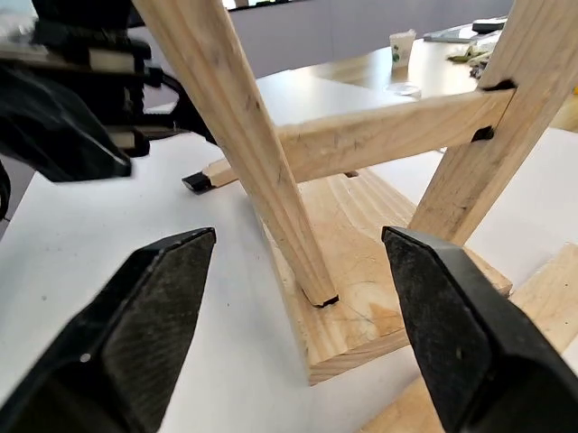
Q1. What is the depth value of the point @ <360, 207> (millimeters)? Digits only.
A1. 250

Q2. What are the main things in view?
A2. Wooden pieces, black gripper fingers, white table, paper cup, dark equipment

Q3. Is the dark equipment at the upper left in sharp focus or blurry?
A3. Blurry

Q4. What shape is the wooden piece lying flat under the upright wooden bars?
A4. It is a flat, roughly rectangular board.

